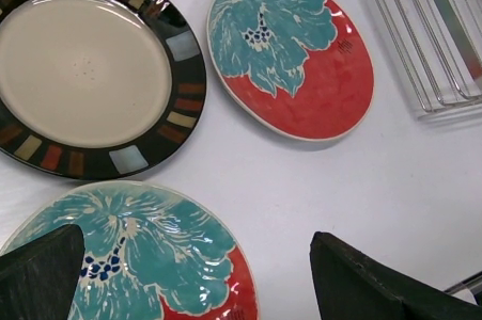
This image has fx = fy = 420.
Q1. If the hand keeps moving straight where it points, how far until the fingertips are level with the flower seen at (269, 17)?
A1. 0.380 metres

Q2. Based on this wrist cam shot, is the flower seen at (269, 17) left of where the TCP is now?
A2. no

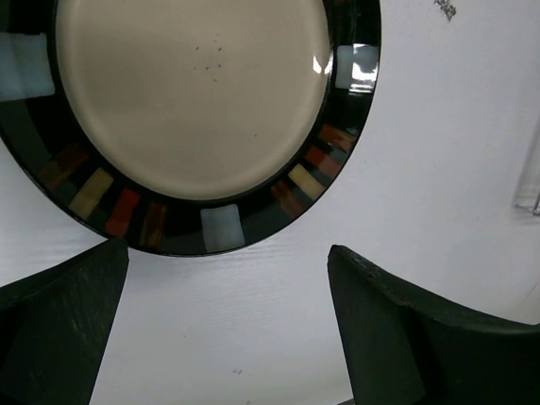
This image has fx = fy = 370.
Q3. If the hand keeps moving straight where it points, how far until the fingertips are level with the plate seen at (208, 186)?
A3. 0.073 metres

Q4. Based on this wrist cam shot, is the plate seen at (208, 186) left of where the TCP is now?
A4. yes

